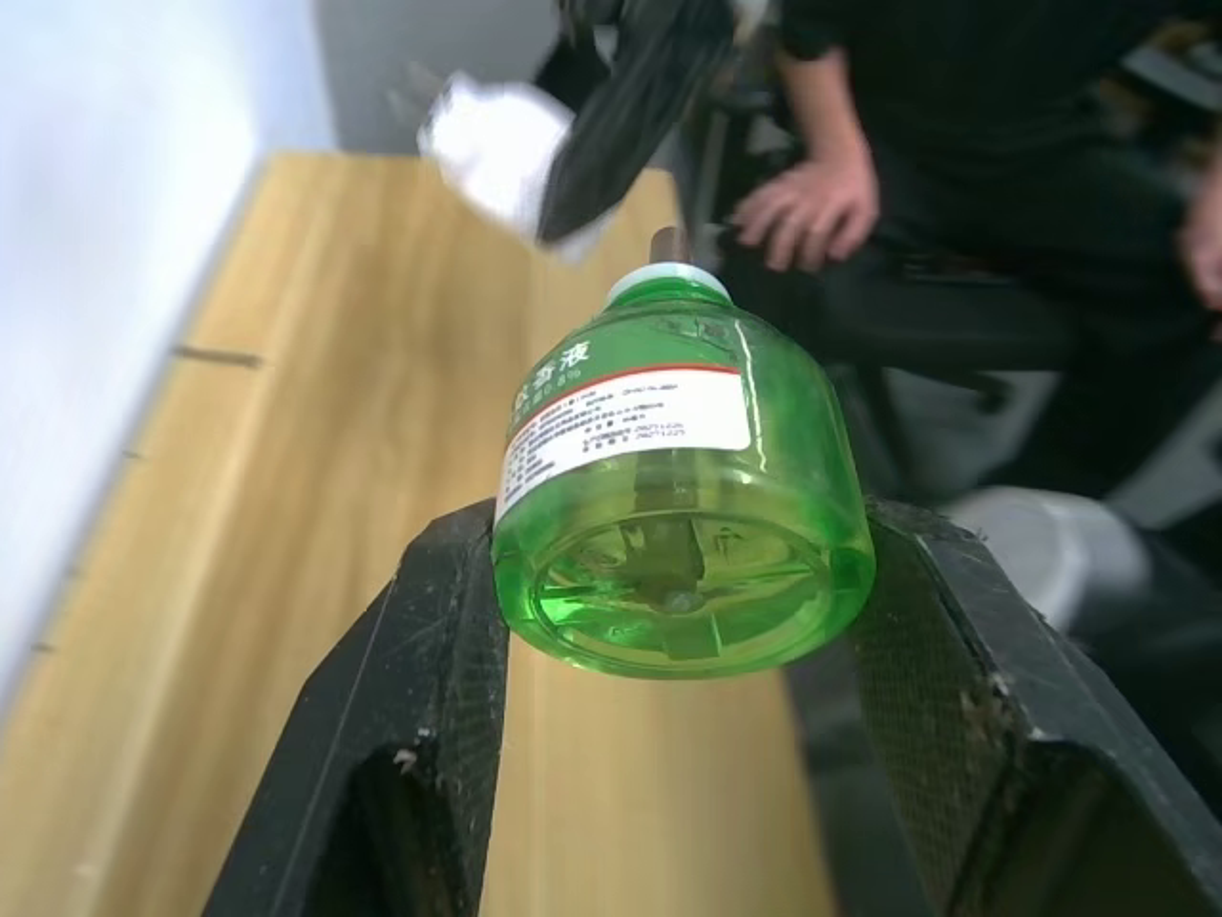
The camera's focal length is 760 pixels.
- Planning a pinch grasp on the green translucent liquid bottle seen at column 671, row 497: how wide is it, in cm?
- The green translucent liquid bottle seen at column 671, row 497: about 4.0 centimetres.
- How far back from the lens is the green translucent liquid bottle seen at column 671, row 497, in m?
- 0.072 metres, roughly.
